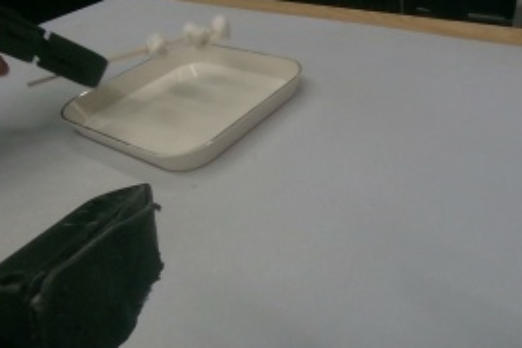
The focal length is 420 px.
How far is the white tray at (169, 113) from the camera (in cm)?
33.3
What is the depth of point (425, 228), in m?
0.216
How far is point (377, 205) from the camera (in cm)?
23.2
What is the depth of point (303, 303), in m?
0.188
